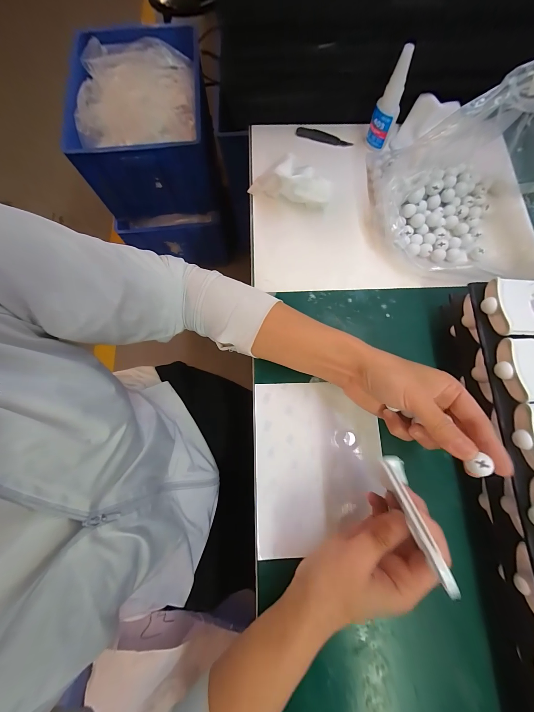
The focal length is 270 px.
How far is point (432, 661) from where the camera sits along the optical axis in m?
0.25

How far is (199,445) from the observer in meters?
0.41

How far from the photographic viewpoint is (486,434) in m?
0.21

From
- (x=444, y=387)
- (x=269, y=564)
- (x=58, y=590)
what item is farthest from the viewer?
(x=269, y=564)

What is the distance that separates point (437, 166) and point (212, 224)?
88.3 cm

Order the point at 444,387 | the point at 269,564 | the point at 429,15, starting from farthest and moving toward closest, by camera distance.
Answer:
the point at 429,15 → the point at 269,564 → the point at 444,387

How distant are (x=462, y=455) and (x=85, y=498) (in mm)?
287

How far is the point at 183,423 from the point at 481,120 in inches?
21.14

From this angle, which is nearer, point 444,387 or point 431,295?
point 444,387

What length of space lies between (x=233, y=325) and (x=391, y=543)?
0.24 metres

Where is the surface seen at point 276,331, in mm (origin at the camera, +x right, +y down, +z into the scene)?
(10, -25, 280)

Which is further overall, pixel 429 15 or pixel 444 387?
pixel 429 15

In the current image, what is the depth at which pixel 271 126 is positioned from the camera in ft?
1.37

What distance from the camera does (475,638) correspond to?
261mm

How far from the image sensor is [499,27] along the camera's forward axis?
0.32 metres

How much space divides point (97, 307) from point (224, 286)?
0.410 feet

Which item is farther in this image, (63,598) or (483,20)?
(483,20)

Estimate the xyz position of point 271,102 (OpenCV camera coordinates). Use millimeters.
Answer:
(6, -358, 378)

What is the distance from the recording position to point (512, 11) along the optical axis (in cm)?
31.0

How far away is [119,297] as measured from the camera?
0.23 metres

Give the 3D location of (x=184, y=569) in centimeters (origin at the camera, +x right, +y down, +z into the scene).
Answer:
(-11.4, 29.7, 37.3)

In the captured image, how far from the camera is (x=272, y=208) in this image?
0.39m

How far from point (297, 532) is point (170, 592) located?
23.6 cm
